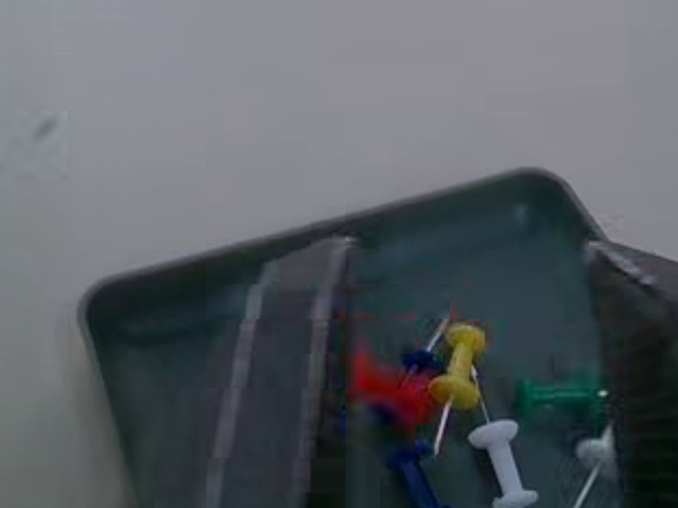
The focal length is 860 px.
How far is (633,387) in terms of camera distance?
0.264 ft

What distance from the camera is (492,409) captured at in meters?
0.176

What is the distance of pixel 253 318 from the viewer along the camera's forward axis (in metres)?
0.075

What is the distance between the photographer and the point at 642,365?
0.079 metres

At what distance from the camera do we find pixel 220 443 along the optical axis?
62 mm

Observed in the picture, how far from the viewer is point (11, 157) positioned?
7.24 inches

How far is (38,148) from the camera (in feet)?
0.613

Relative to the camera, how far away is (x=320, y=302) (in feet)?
0.249

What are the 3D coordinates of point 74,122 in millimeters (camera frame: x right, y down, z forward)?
(-60, -30, 193)

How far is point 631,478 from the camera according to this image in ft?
0.269
